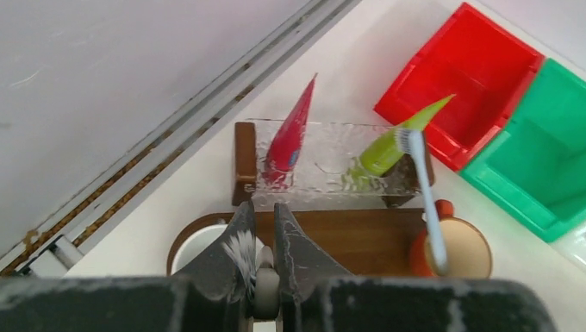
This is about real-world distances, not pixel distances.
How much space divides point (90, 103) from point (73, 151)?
0.191ft

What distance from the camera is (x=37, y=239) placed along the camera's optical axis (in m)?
0.365

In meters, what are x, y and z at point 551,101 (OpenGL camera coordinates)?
(0.321, 0.080, -0.479)

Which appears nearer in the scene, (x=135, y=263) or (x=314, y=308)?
(x=314, y=308)

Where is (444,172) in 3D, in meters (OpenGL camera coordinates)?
(0.180, -0.008, -0.454)

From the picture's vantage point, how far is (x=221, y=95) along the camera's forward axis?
476 millimetres

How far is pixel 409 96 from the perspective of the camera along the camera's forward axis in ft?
1.600

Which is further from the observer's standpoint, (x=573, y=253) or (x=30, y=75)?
(x=573, y=253)

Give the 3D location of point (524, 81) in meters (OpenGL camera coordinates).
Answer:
(0.264, 0.097, -0.438)

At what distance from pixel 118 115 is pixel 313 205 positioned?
0.223 metres

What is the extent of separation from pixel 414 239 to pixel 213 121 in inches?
10.49

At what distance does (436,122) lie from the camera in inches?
18.98

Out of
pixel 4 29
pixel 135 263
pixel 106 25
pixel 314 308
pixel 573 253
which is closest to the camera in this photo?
pixel 314 308

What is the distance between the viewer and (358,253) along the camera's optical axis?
1.199 feet

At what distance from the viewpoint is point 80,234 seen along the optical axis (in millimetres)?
360

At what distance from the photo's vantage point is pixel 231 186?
0.377 meters

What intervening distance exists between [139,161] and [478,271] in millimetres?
364

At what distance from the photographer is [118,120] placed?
0.376 m

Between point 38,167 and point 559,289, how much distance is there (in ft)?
1.809

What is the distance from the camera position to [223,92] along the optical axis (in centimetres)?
47.8

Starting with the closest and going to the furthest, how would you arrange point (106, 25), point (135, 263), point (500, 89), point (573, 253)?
point (106, 25) → point (135, 263) → point (573, 253) → point (500, 89)

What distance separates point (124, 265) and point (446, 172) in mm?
372

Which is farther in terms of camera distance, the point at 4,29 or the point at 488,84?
the point at 488,84
